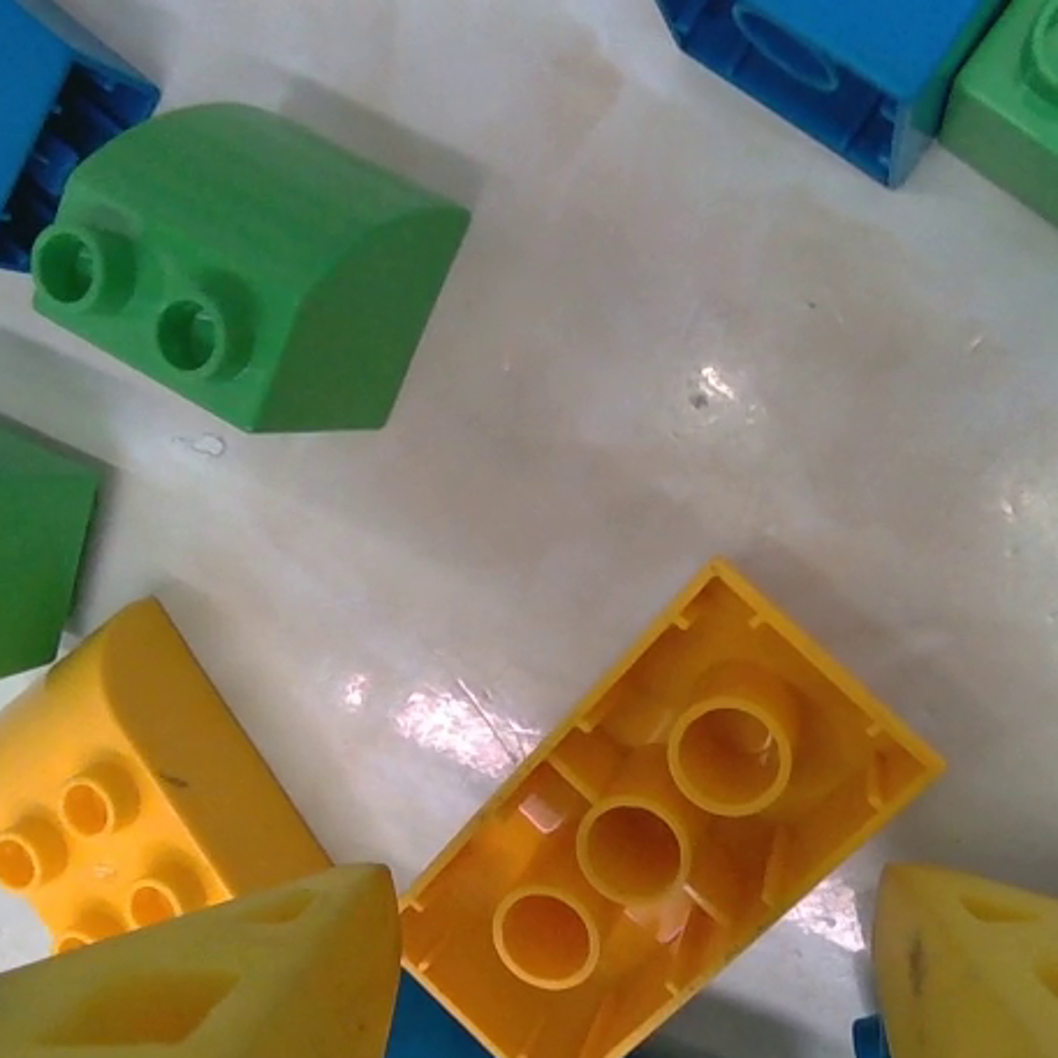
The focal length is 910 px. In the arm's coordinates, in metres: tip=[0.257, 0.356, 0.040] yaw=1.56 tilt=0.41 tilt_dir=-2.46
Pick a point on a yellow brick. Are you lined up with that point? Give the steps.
Yellow brick: at (670, 836)
Where the gripper would land: (660, 869)
Error right in the picture ~ 0.000 m
Error up in the picture ~ 0.001 m
Picture right, in the arm's axes = (cos(yaw), sin(yaw)) = (cos(1.56), sin(1.56)) = (0.011, 1.000)
Picture up, in the arm's axes = (-sin(yaw), cos(yaw)) = (-1.000, 0.011)
Move = error right * picture right + error up * picture up = 0.000 * (0.011, 1.000) + 0.001 * (-1.000, 0.011) = (-0.001, 0.000) m
New position = tip + move = (0.257, 0.356) + (-0.001, 0.000) = (0.256, 0.356) m
Distance to move = sqrt((-0.001)**2 + 0.000**2) = 0.001 m
Lined up (within 0.02 m)? 0.001 < 0.02, so yes
